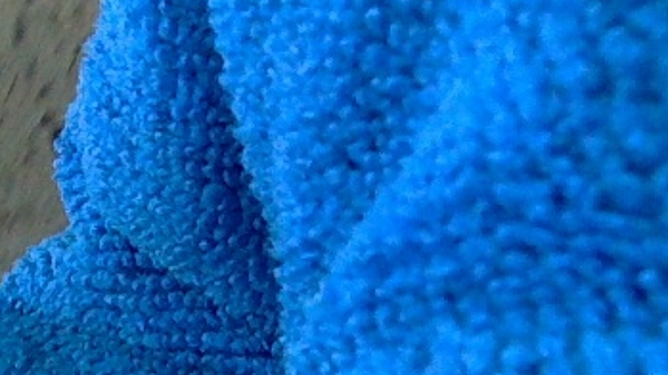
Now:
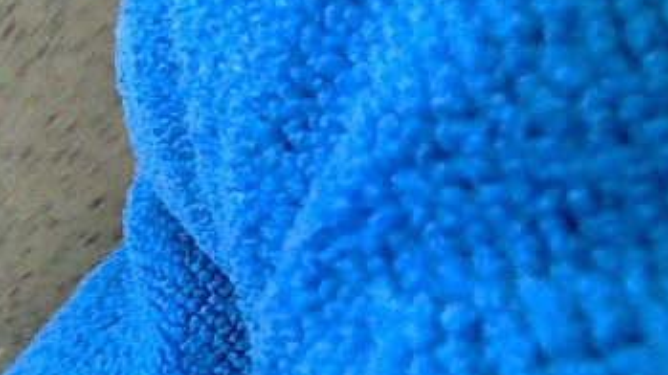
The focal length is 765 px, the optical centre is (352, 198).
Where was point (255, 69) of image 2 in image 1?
moved
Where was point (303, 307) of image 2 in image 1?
moved
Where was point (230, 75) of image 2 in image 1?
moved
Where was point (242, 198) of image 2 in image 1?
moved
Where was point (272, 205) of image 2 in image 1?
moved
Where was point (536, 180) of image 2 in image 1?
moved
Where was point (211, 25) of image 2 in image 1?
moved
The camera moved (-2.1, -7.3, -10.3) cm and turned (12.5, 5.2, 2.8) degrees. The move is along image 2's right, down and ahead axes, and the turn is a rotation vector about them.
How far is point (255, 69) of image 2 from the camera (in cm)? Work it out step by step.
Match in image 1: it moved, so can't triangulate
Depth by eye ≈ 6.8 cm
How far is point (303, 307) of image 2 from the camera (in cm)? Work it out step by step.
Match in image 1: it moved, so can't triangulate
Depth by eye ≈ 6.2 cm
